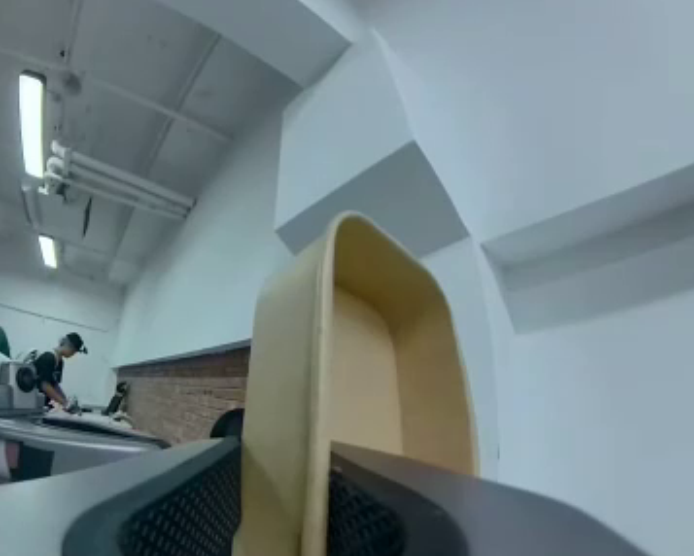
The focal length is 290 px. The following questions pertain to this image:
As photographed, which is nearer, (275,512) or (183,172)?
(275,512)

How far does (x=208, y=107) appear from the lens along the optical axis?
73.41 inches

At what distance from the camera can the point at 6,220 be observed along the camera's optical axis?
8.483 feet

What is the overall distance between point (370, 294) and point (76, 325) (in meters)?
6.052

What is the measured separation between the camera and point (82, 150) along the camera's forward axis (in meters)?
2.013

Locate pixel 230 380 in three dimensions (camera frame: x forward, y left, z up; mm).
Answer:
(1353, 579, -527)

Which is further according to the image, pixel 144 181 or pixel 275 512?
pixel 144 181

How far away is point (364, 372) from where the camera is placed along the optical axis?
15.2cm

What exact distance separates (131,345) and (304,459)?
4.121m

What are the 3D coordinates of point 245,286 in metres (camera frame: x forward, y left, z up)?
(1.253, 0.448, -0.037)

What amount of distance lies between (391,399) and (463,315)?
41.2 cm

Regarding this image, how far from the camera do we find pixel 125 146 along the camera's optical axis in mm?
2130

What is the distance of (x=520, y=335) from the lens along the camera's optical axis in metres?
0.609

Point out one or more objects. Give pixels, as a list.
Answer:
- container (356, 382)

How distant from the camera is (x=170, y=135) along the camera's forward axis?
6.575 feet

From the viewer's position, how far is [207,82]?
5.490 feet

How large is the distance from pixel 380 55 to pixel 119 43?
200.3cm

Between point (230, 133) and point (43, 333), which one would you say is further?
point (43, 333)
